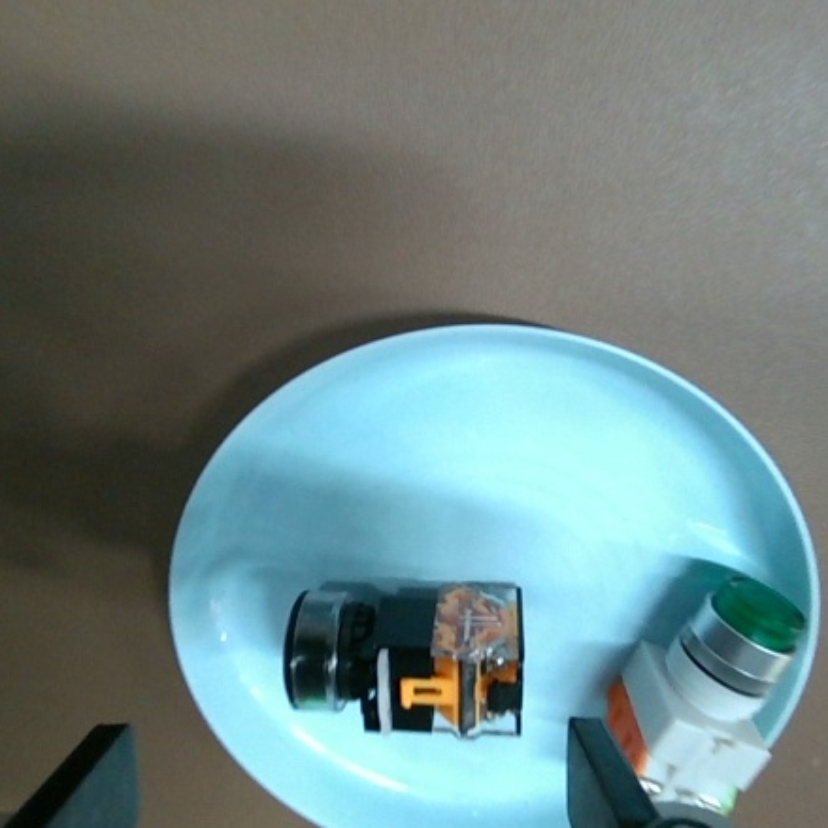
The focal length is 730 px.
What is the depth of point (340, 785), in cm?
25.0
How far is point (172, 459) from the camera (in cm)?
22.0
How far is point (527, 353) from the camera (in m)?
0.192
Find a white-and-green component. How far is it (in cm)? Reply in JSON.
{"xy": [715, 678], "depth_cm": 19.8}
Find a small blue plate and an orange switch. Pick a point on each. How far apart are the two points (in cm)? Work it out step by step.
Small blue plate: at (491, 436), depth ≈ 20.5 cm
Orange switch: at (410, 657), depth ≈ 19.7 cm
Offset across the image ≈ 6.4 cm
Depth offset = 20.5 - 19.7 = 0.8 cm
Straight-line distance = sqrt(offset across the image^2 + depth offset^2) = sqrt(6.4^2 + 0.8^2) = 6.4 cm
